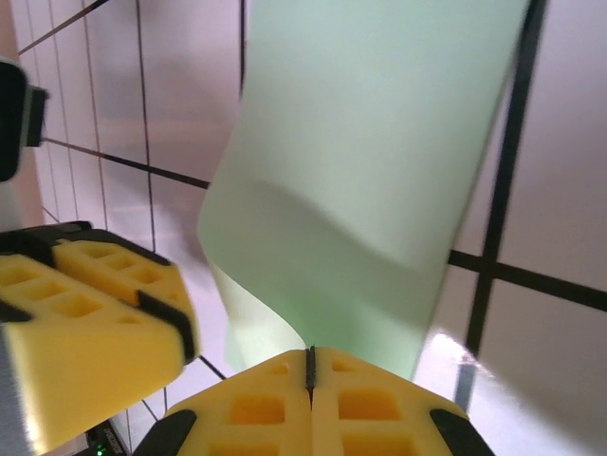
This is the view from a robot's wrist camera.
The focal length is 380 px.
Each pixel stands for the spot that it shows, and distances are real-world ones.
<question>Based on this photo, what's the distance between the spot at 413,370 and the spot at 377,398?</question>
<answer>4.3 centimetres.</answer>
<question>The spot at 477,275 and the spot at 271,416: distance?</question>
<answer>5.7 centimetres.</answer>
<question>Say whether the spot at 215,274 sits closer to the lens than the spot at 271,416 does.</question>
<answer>No.</answer>
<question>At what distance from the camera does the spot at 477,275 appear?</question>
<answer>8.9 centimetres.</answer>
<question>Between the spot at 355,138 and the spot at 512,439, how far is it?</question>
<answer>8.7 centimetres.</answer>
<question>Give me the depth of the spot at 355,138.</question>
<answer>10.9 centimetres.</answer>
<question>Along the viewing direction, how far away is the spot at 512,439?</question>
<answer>9.0 centimetres.</answer>
